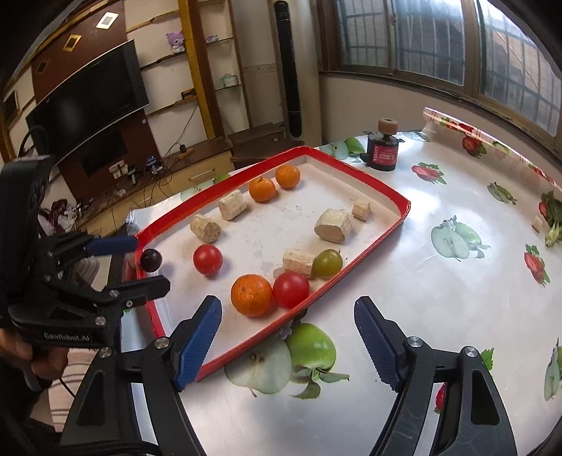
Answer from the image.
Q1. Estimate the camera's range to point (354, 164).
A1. about 36.0 cm

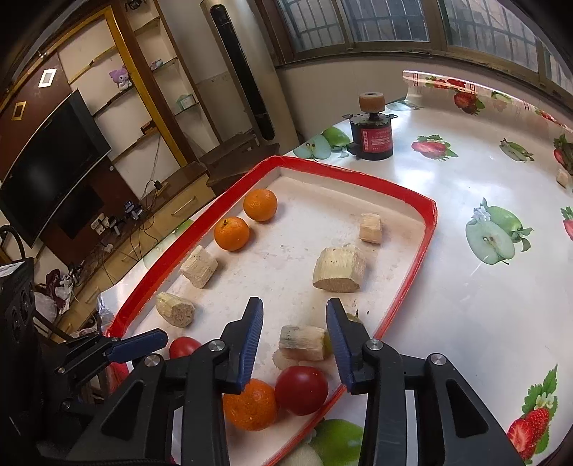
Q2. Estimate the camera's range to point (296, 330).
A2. about 13.4 cm

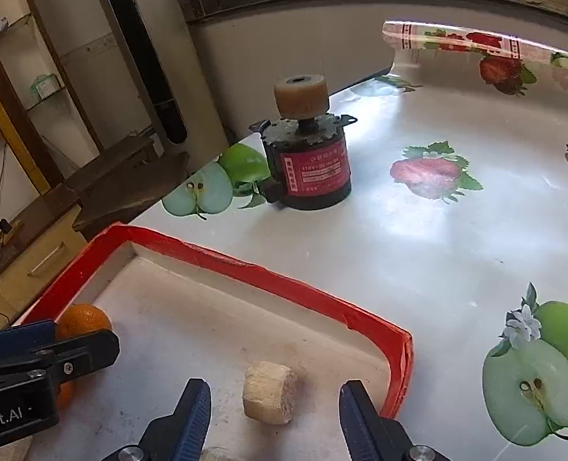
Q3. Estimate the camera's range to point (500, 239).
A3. about 19.5 cm

